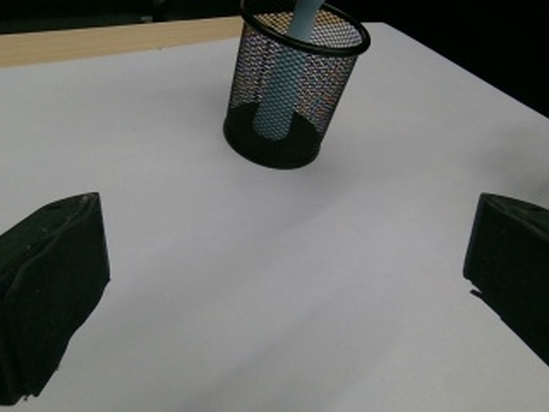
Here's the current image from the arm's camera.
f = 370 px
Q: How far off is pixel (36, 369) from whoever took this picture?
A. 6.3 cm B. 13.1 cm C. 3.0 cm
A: A
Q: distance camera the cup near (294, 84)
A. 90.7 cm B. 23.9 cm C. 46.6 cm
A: B
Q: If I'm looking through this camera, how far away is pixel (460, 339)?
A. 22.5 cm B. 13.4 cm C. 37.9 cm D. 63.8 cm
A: A
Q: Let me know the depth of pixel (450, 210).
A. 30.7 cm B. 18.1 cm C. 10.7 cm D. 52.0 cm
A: A
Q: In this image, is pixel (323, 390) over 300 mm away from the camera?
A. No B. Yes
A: A
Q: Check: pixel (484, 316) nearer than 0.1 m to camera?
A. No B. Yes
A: A
